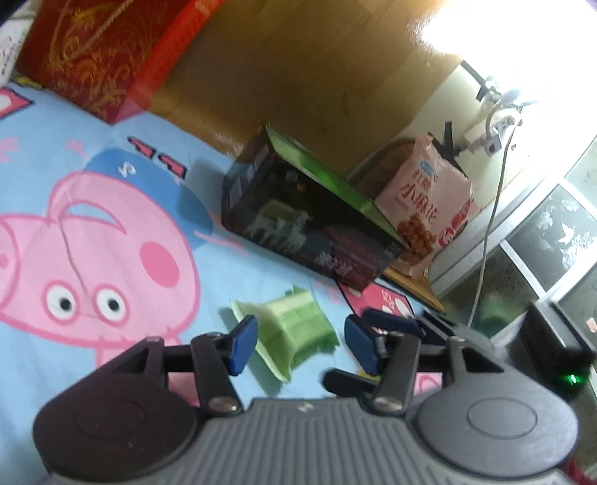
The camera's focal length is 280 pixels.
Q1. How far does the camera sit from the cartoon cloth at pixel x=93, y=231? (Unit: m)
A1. 0.137 m.

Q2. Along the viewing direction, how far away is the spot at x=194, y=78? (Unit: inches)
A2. 12.5 in.

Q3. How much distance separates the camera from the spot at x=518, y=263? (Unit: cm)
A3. 57.2 cm.

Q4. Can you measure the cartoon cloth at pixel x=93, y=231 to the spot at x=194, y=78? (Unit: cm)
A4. 30.1 cm.

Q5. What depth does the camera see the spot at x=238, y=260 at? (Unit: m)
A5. 0.226 m.

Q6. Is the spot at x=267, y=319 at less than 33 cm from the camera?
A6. Yes.

